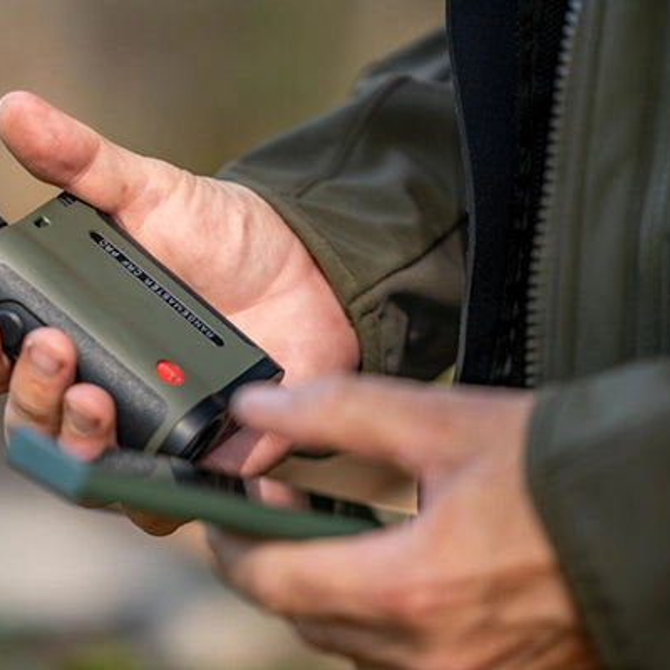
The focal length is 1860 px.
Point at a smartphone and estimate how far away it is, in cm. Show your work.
Pixel: (188, 493)
Edges: (7, 456), (402, 520)
Size in the image = √((402 − 7)² + (520 − 456)²) = 400 px
Actual size ≈ 10.7 cm
Distance from the camera = focal length × actual size ÷ size in the image = 1860 × 10.7 ÷ 400 = 49.8 cm
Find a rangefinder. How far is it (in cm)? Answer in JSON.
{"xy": [103, 317], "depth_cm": 61.9}
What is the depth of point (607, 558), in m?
0.47
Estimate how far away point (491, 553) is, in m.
0.48
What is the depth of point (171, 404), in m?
0.60
